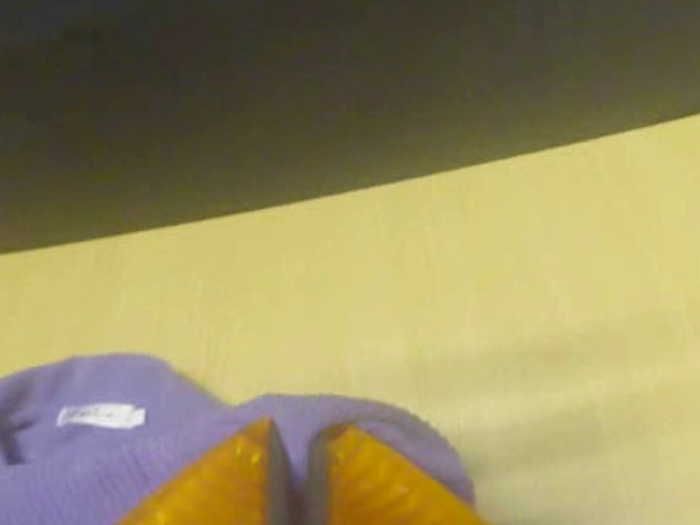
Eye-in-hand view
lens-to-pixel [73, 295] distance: 37.6 cm
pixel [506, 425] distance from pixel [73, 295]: 30.5 cm
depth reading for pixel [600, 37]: 28.4 cm
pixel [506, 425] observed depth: 25.2 cm
